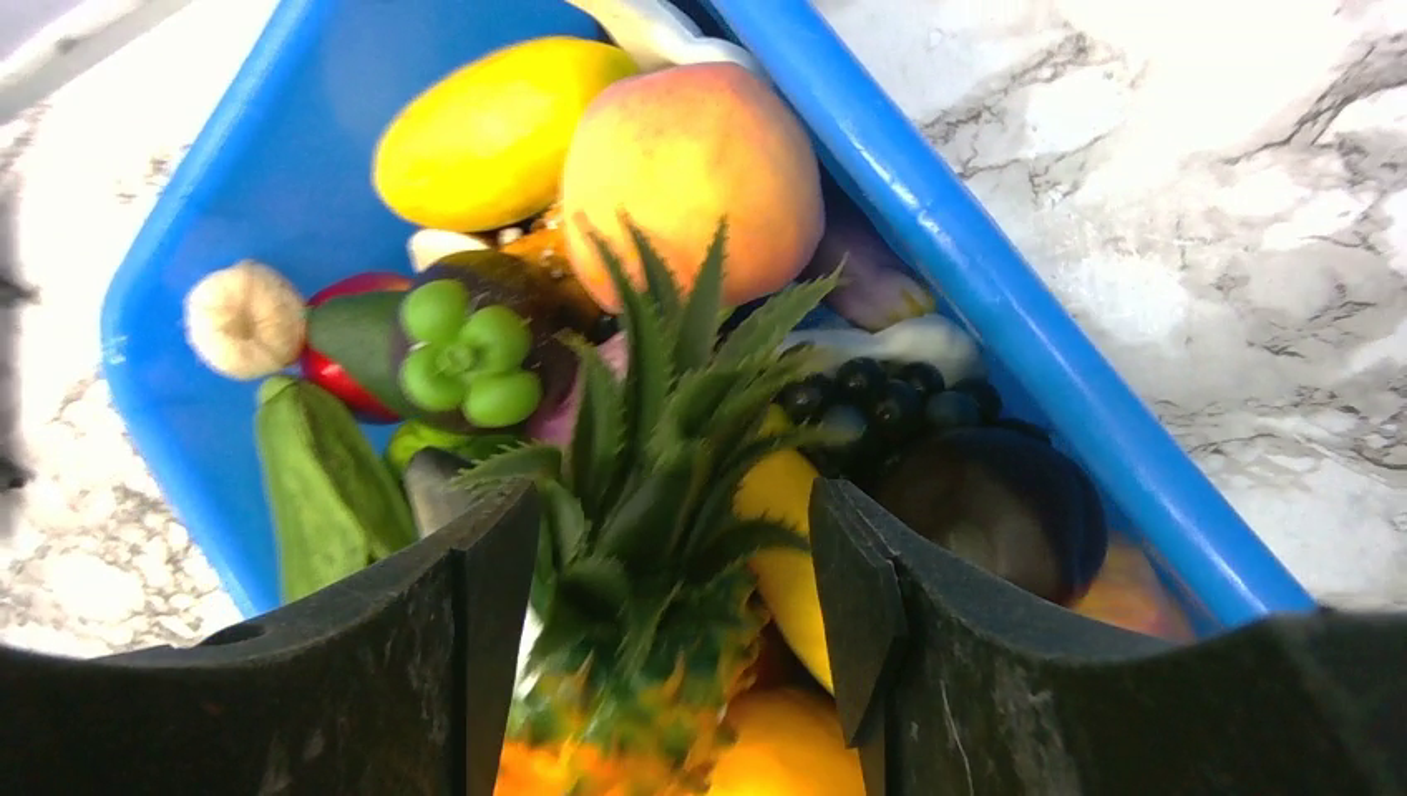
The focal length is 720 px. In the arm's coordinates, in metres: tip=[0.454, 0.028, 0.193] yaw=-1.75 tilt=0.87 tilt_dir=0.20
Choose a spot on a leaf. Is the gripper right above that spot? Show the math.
Leaf: pixel (701, 319)
Spot straight below the gripper: (732, 465)
Error right in the picture ~ -0.006 m
Error up in the picture ~ 0.035 m
Picture right, in the arm's axes = (cos(yaw), sin(yaw)) = (cos(-1.75), sin(-1.75)) = (-0.178, -0.984)
Picture up, in the arm's axes = (-sin(yaw), cos(yaw)) = (0.984, -0.178)
Move = error right * picture right + error up * picture up = -0.006 * (-0.178, -0.984) + 0.035 * (0.984, -0.178) = (0.036, 0.000) m
Goal = tip + move = (0.454, 0.028) + (0.036, 0.000) = (0.490, 0.028) m
Length of the move = sqrt(0.036**2 + 0.000**2) = 0.036 m
Lined up (within 0.02 m)? 0.036 >= 0.02, so no
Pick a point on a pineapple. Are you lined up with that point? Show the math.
Pineapple: pixel (647, 606)
Spot straight below the gripper: (732, 465)
Error right in the picture ~ -0.015 m
Error up in the picture ~ -0.032 m
Picture right, in the arm's axes = (cos(yaw), sin(yaw)) = (cos(-1.75), sin(-1.75)) = (-0.178, -0.984)
Picture up, in the arm's axes = (-sin(yaw), cos(yaw)) = (0.984, -0.178)
Move = error right * picture right + error up * picture up = -0.015 * (-0.178, -0.984) + (-0.032) * (0.984, -0.178) = (-0.029, 0.020) m
Goal = tip + move = (0.454, 0.028) + (-0.029, 0.020) = (0.425, 0.048) m
Length of the move = sqrt((-0.029)**2 + 0.020**2) = 0.035 m
Lined up (within 0.02 m)? 0.035 >= 0.02, so no
